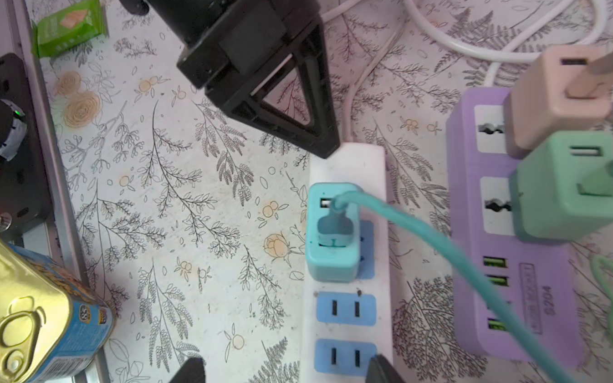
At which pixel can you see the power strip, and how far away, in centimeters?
[348,289], 18.1 centimeters

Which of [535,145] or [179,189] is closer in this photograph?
[535,145]

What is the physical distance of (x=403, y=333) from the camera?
0.644ft

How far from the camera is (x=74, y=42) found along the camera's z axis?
314 mm

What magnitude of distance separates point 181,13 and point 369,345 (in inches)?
7.28

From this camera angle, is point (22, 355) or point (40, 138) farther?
point (40, 138)

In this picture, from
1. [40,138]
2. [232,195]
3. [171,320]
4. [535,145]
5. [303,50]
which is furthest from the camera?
[40,138]

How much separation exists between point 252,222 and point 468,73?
0.208 metres

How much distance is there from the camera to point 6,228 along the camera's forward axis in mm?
234

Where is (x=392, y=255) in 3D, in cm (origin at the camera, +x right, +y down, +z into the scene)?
(5.8, 4.2, 21.4)

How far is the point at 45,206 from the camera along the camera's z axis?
0.802 feet

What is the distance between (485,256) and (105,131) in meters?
0.317

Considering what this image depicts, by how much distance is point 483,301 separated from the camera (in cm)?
17.1

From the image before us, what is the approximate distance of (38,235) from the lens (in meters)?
0.242

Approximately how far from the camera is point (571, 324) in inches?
6.51

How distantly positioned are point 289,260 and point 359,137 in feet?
0.350

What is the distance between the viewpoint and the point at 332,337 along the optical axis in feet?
0.565

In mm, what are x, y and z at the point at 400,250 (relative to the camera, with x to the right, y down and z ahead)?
(64, 38, 215)
